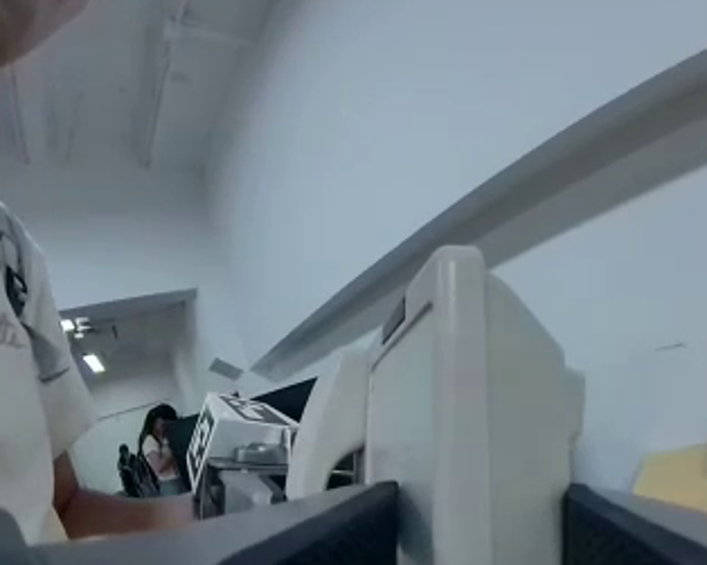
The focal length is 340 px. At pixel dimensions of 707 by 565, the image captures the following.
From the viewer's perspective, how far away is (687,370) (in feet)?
1.541

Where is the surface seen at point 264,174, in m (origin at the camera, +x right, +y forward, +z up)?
(-0.472, 1.844, 0.553)

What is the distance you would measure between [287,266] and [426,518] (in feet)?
5.394

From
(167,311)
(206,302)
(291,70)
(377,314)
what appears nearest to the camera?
(377,314)

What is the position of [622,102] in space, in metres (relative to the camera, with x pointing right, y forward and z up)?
(0.468, 0.476, 0.369)

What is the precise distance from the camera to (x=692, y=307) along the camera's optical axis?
46.5cm

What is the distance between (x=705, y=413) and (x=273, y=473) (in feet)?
2.720

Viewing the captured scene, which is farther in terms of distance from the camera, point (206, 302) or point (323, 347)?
point (206, 302)

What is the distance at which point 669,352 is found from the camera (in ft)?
1.659

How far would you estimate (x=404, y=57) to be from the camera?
933mm

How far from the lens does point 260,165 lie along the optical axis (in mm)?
1896

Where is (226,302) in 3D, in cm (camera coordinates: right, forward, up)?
(-95.5, 267.4, -13.7)

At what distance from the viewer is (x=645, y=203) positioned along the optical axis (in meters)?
0.548

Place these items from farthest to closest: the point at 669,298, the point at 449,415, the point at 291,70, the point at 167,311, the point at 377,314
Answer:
the point at 167,311 > the point at 291,70 > the point at 377,314 > the point at 669,298 > the point at 449,415

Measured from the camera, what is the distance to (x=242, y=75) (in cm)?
219.2

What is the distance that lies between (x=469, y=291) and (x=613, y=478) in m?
0.958

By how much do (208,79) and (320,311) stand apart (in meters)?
1.838

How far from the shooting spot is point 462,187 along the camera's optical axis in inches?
30.77

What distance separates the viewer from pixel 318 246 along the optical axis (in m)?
1.400

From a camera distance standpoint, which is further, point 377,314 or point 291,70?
point 291,70

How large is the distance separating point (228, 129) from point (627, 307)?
260.1 cm

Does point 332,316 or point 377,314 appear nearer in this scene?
point 377,314

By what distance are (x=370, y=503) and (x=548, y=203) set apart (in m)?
0.862
